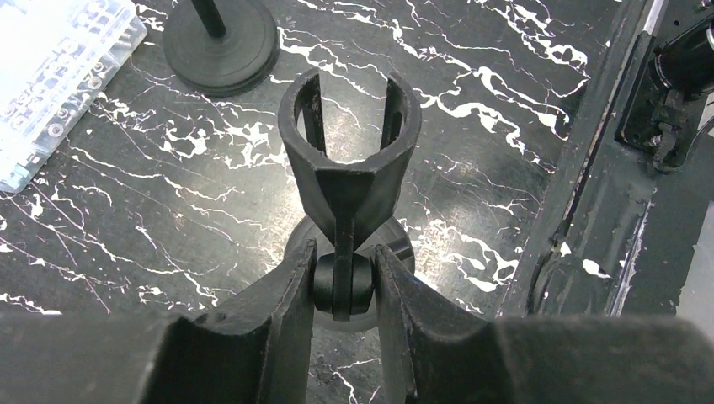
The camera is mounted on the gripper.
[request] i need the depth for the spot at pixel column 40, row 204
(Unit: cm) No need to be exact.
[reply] 32 cm.
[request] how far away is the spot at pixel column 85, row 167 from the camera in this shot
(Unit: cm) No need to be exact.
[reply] 33 cm.
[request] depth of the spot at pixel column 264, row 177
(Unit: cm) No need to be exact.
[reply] 34 cm.
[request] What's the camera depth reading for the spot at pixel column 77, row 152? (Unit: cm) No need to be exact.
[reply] 33 cm.
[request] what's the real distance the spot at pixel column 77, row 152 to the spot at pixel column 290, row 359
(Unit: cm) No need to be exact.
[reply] 36 cm.
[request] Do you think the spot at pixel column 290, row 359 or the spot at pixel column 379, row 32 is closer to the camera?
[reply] The spot at pixel column 290, row 359.
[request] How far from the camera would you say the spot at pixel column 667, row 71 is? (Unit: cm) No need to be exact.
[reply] 35 cm.
